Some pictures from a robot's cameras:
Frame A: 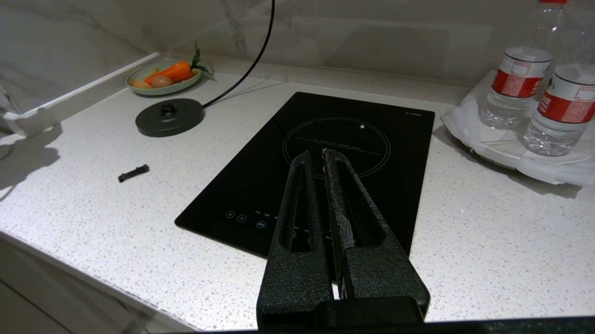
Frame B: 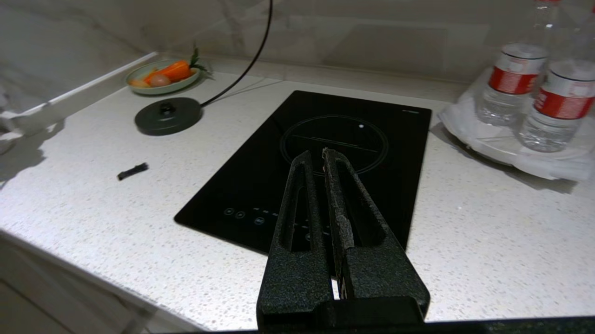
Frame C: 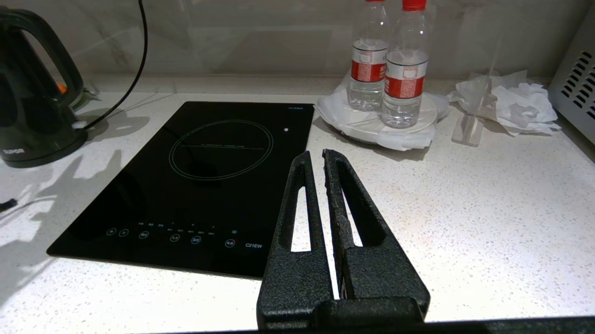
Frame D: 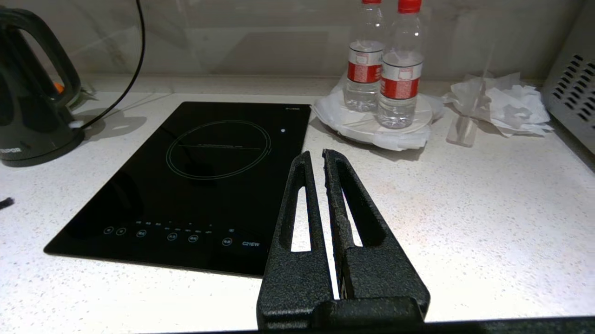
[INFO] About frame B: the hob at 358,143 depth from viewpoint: 530 mm
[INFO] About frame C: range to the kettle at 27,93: 492 mm
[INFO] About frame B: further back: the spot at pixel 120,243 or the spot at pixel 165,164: the spot at pixel 165,164
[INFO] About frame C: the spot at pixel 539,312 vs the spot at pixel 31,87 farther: the spot at pixel 31,87
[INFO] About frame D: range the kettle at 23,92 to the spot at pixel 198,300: 466 mm
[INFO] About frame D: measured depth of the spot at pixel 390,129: 539 mm
